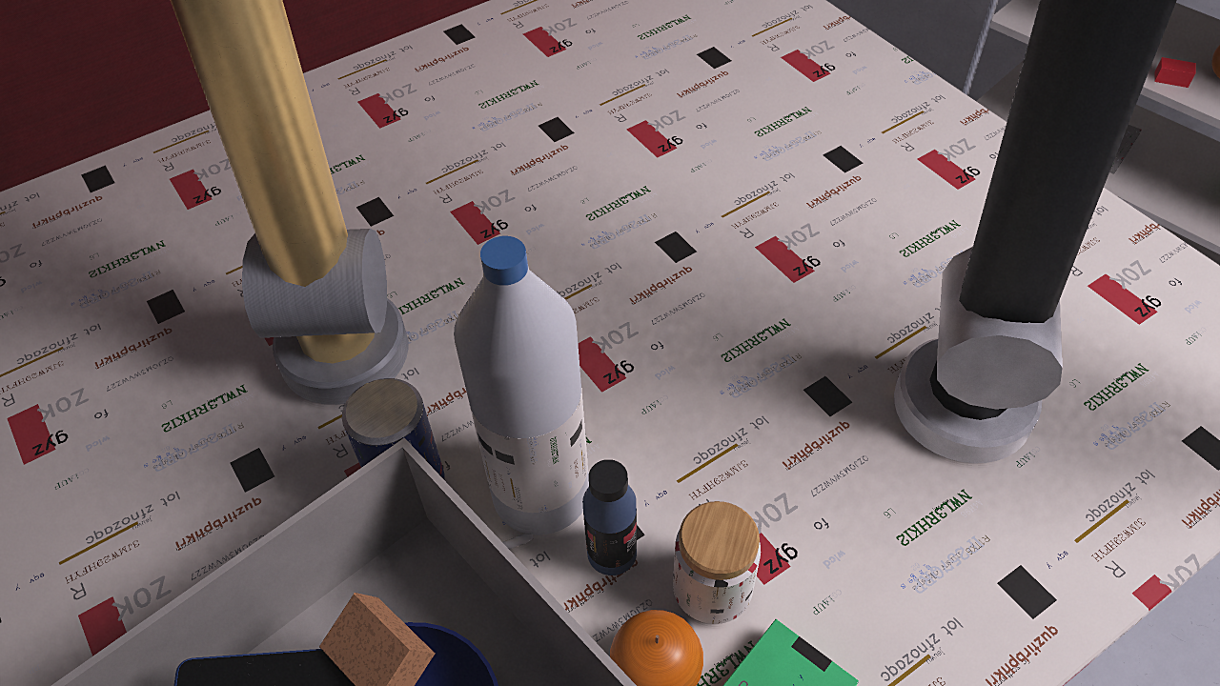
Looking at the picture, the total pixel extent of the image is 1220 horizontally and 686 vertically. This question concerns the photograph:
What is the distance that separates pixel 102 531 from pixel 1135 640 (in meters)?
1.517

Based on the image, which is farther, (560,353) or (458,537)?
(458,537)

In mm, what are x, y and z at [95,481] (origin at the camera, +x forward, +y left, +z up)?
(909, 473, -128)

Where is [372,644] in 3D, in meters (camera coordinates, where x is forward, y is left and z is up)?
(0.685, 0.165, -0.209)

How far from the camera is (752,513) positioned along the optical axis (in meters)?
0.872

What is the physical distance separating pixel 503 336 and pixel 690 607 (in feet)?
0.936

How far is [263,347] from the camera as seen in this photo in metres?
1.003

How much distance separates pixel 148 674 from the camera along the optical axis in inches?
28.61

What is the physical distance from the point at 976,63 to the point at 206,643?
1735mm

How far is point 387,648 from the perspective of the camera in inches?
26.69

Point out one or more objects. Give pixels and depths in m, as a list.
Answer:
- bottle (610,518): 0.765 m

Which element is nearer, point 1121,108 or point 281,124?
point 1121,108

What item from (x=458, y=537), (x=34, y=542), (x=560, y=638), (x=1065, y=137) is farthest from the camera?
(x=34, y=542)

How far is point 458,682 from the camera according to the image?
0.767m

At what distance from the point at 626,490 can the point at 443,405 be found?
10.48 inches

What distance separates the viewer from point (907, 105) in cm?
121.5

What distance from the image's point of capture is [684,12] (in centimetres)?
134.8

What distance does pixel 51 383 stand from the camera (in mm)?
981
